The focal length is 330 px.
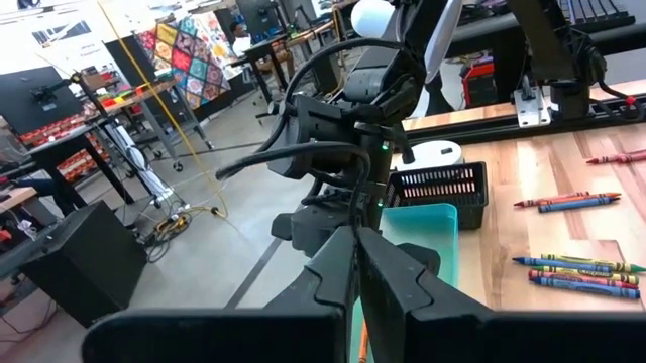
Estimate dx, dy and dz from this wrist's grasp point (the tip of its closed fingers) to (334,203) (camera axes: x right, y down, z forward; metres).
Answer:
(-0.002, -0.001, 0.215)

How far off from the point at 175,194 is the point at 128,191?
0.77 metres

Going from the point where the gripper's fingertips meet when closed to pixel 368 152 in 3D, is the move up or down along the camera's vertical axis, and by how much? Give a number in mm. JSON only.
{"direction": "up", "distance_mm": 50}

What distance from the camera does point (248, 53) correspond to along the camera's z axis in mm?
3995

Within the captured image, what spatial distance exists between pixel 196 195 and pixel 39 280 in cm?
157.4

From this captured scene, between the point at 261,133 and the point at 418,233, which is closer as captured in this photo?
the point at 418,233

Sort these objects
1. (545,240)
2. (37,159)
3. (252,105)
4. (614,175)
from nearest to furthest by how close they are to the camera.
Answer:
(545,240) < (614,175) < (37,159) < (252,105)

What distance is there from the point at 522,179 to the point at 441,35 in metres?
0.26

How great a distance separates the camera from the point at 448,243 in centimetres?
45.5

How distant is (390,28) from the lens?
36.1 cm

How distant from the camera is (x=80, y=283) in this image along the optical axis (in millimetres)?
1905

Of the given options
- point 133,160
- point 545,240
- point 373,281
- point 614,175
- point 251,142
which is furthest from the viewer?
point 251,142

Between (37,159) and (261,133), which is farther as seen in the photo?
(261,133)

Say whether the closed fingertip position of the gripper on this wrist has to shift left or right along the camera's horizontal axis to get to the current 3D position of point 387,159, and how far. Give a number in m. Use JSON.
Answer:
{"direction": "right", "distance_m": 0.053}

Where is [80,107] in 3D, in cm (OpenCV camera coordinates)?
(-211.7, -66.6, 278.7)

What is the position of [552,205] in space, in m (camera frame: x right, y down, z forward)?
(0.312, 0.028, 0.446)

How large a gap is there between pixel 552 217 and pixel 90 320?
2.53 metres

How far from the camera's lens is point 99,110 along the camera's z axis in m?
2.85

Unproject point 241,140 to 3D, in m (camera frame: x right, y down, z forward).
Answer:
(-1.098, -0.574, 4.267)

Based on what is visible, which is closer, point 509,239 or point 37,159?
point 509,239

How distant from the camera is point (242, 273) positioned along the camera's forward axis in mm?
2002

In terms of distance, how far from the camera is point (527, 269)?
1.261ft

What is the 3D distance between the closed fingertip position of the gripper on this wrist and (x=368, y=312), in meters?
0.03

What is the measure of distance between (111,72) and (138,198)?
1884mm

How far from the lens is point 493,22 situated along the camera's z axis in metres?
0.84

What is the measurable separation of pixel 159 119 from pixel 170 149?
499 millimetres

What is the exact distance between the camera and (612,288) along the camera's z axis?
32.8 cm
